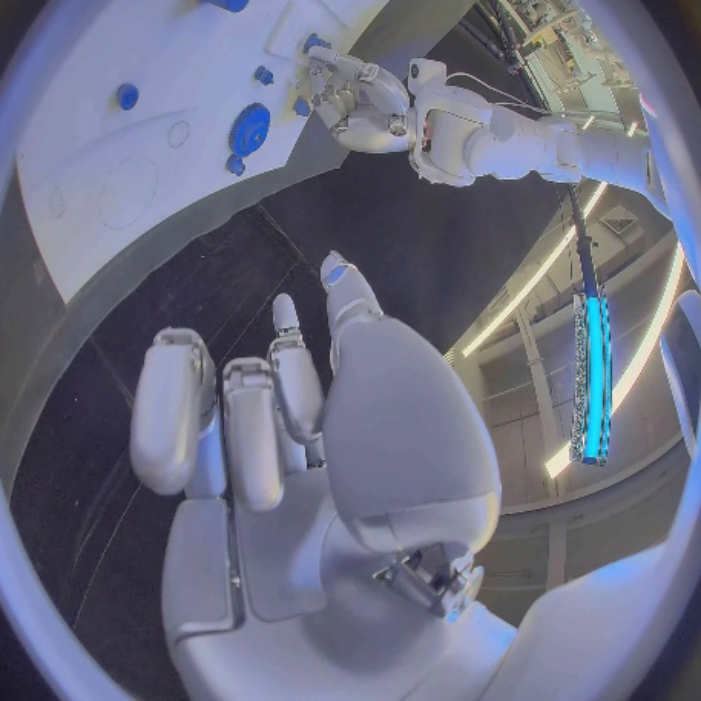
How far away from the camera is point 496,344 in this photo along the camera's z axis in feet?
8.700

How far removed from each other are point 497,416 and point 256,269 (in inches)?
121.59

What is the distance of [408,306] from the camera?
3.848 feet

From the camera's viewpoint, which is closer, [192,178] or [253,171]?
[192,178]

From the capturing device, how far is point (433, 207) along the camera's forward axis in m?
0.923

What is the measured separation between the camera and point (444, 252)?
3.374ft

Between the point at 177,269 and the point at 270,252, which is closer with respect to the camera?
the point at 177,269

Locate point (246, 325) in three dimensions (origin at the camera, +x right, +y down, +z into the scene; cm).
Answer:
(-43.7, -8.1, 80.1)

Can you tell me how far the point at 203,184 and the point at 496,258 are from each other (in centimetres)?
139.4

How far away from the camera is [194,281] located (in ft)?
2.196

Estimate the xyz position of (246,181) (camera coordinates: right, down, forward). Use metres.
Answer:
(-0.174, -0.229, 0.277)

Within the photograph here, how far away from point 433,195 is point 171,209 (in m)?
1.087

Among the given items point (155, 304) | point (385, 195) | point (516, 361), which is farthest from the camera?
point (516, 361)

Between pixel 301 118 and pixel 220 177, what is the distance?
165 mm

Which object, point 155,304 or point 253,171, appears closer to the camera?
point 253,171

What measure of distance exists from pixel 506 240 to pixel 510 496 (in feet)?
7.625

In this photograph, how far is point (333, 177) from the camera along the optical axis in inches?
33.60

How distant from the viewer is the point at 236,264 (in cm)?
79.9

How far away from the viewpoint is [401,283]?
1110 mm

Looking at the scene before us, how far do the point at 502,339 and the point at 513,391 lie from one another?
65.7 cm

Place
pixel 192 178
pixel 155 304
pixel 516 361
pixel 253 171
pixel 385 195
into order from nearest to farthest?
pixel 192 178
pixel 253 171
pixel 155 304
pixel 385 195
pixel 516 361

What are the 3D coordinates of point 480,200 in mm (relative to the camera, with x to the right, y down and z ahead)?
(720, -648, 890)

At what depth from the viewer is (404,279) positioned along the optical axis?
110.2 centimetres
